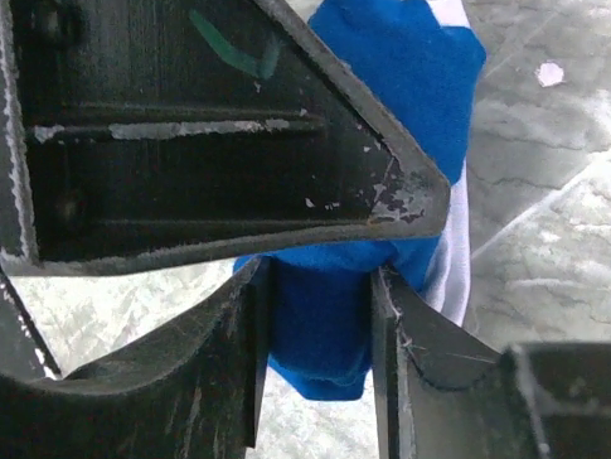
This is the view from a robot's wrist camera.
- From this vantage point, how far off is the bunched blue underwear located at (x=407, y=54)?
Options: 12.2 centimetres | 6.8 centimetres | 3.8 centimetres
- 12.2 centimetres
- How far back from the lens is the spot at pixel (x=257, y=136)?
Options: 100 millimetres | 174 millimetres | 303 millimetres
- 100 millimetres
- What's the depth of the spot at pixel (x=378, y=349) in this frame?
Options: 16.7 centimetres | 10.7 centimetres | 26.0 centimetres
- 10.7 centimetres
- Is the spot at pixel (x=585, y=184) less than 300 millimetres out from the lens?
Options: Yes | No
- Yes
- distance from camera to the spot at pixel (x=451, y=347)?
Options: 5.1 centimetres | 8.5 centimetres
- 8.5 centimetres
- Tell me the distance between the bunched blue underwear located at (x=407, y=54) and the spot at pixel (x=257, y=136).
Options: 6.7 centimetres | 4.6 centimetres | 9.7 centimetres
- 4.6 centimetres
